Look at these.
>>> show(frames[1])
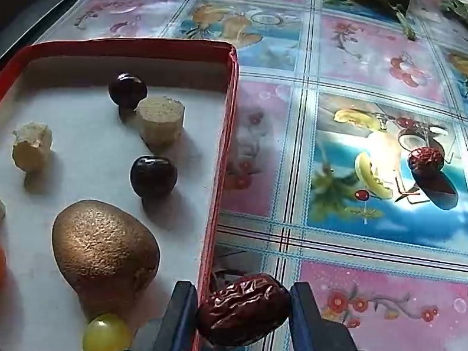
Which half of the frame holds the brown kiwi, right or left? Left
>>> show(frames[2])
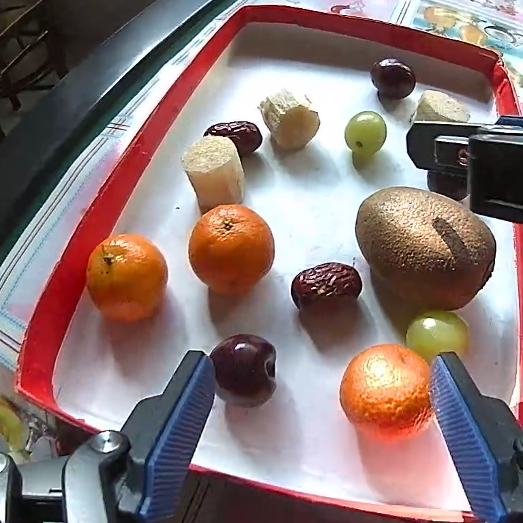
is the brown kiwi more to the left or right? Right
